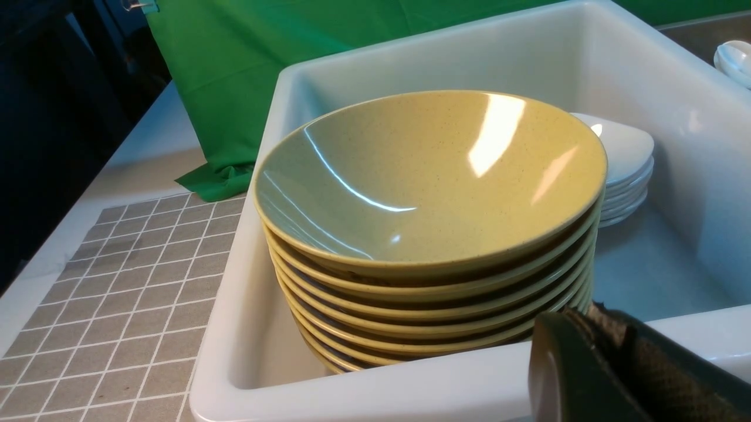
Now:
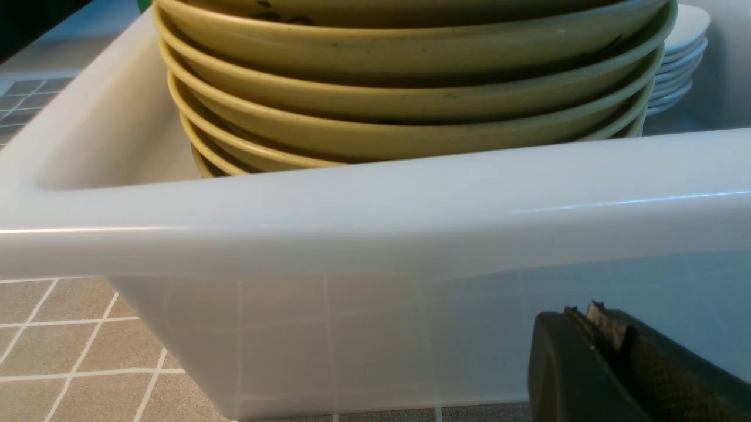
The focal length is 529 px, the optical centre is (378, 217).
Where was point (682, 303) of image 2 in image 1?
hidden
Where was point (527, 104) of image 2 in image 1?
[506, 306]
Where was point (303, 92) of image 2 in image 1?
[375, 313]
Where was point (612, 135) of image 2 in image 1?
[565, 302]
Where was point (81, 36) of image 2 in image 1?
[145, 156]
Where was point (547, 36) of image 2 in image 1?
[511, 276]
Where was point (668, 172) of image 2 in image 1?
hidden
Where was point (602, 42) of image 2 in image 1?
[546, 265]
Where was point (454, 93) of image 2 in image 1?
[462, 309]
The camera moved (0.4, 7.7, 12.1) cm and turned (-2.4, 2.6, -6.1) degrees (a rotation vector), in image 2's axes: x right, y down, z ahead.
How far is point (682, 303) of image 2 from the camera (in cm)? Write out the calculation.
Same point in image 1: hidden, so can't triangulate
Estimated depth ≈ 19.0 cm
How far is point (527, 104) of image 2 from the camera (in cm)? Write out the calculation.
Same point in image 1: (506, 306)
Lens distortion: small
With the camera's turn undone = (506, 306) rotated by (2.4, -2.6, 6.1) degrees = (471, 294)
Disparity in y = 294 - 104 = 190 px
Pixels from centre = 294 - 217 = 77 px
Depth = (focal length · move down - pixels from centre · move ahead) / disparity = (529 · 7.7 - 77 · 12.1) / 190 = (4073.3 - 931.7) / 190 = 3141.6 / 190 = 16.5 cm
